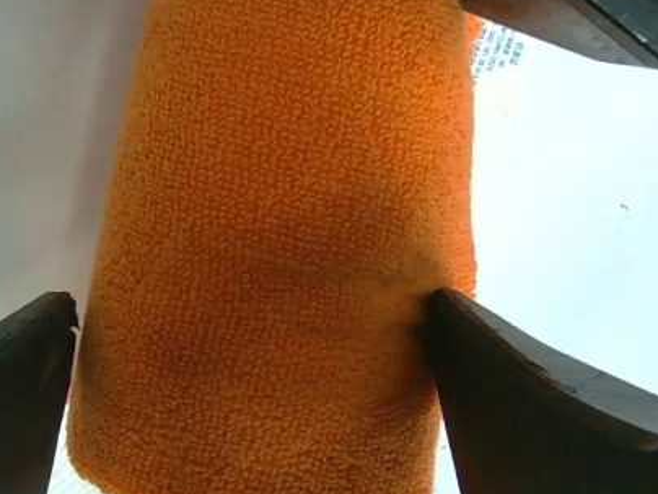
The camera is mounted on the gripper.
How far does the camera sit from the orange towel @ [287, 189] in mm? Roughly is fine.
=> 127
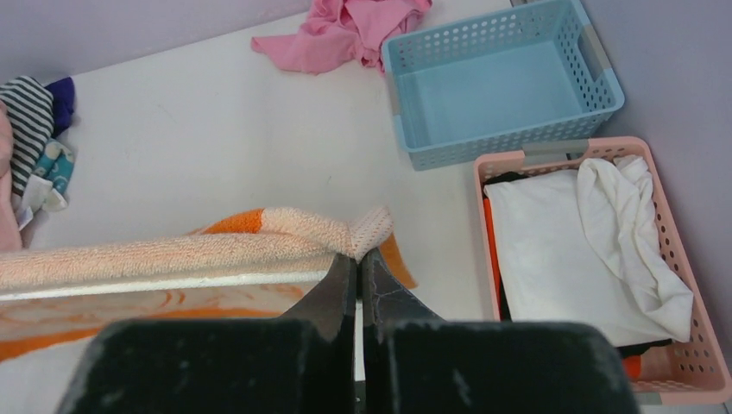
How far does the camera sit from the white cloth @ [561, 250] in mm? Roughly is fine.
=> 440
